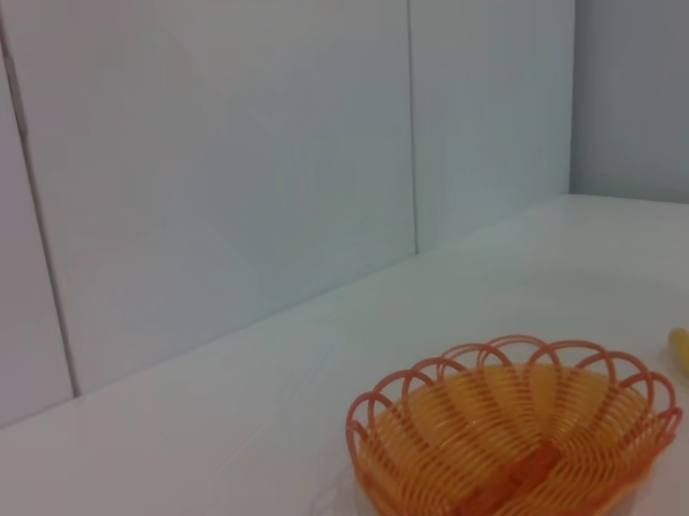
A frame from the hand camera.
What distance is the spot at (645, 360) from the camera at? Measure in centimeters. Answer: 44.6 cm
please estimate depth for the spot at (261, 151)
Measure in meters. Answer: 0.527 m
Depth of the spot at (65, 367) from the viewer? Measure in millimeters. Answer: 445 mm
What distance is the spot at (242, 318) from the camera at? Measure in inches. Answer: 21.5 in
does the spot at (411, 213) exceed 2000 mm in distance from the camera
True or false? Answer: False
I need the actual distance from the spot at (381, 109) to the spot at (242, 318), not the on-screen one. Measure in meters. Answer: 0.239 m
